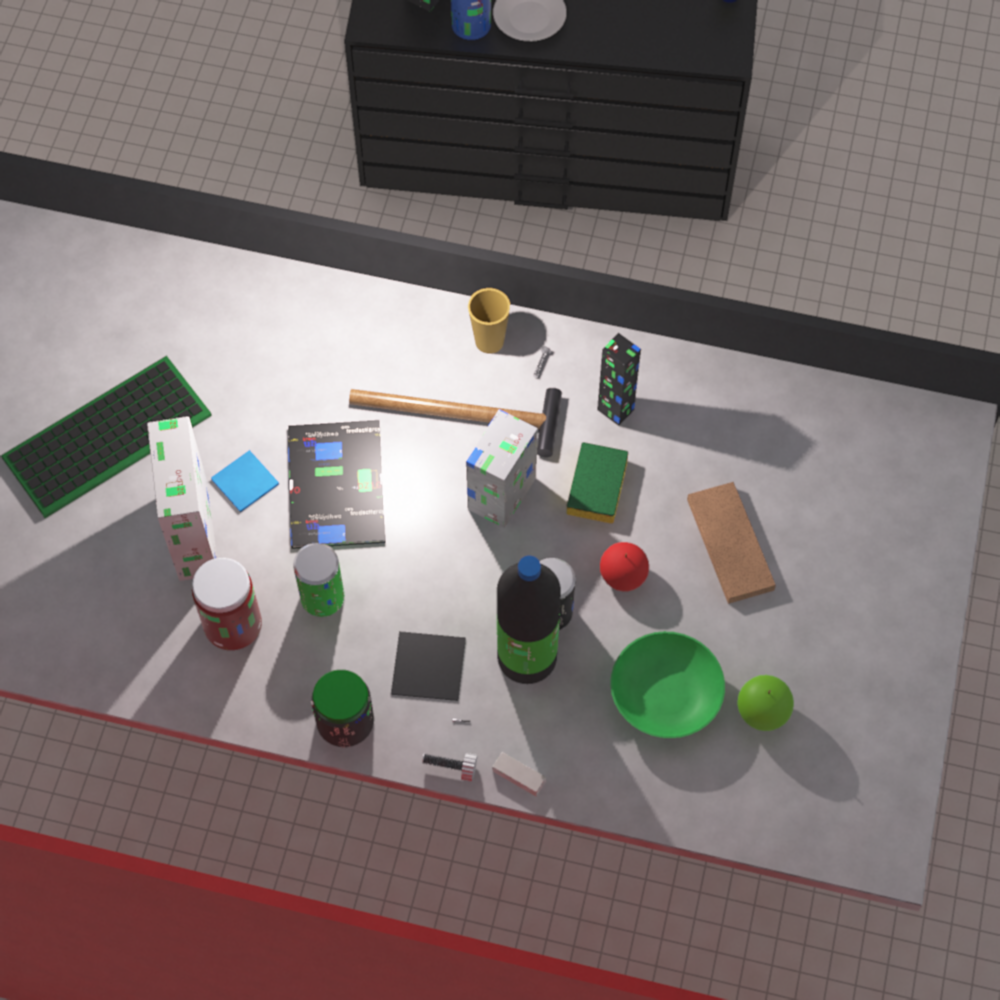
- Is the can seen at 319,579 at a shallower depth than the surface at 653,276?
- yes
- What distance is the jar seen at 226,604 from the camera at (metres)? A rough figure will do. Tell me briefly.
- 2.8 metres or so.
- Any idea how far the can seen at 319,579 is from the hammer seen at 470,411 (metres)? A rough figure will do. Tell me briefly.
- About 0.4 metres, straight-line.
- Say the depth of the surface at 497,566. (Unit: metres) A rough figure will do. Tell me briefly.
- It's 3.0 metres away.
